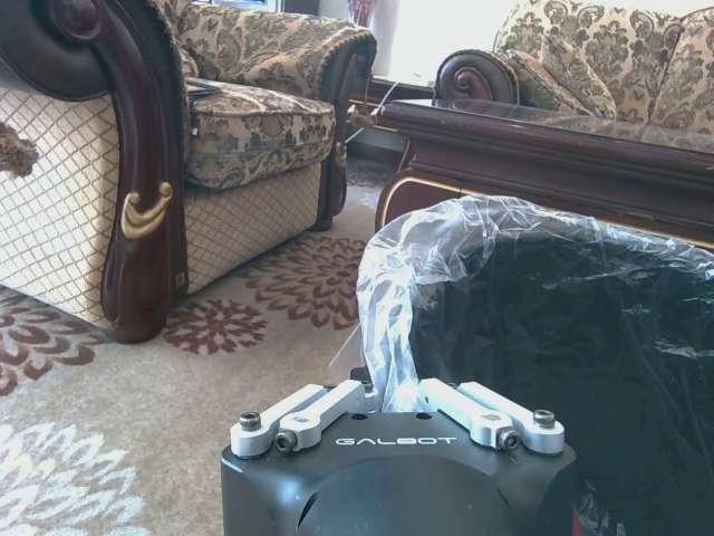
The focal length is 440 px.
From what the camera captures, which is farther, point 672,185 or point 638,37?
point 638,37

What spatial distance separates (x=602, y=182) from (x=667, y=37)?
1.908 m

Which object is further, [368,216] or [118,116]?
[368,216]

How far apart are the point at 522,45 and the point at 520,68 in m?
0.490

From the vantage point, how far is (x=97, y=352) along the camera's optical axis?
2.665 ft

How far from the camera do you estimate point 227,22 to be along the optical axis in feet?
4.475

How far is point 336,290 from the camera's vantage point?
3.801ft

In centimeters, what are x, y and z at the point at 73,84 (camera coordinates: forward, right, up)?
(59.6, -39.2, 26.2)

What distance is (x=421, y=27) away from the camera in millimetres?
2454

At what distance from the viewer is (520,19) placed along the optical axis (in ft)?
6.638

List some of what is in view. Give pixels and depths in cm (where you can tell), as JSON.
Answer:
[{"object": "bin", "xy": [536, 335]}, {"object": "worktop", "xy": [536, 146], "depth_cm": 53.4}]

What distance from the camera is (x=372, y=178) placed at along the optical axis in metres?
2.325

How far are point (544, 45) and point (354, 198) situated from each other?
964 millimetres

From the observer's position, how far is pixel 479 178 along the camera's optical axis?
23.58 inches

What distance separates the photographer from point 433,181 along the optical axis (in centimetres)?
63.0

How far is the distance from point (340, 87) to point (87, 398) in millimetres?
1044

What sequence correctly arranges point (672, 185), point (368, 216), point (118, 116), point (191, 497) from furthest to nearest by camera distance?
point (368, 216), point (118, 116), point (191, 497), point (672, 185)

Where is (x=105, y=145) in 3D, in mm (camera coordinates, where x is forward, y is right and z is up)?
(685, -398, 203)
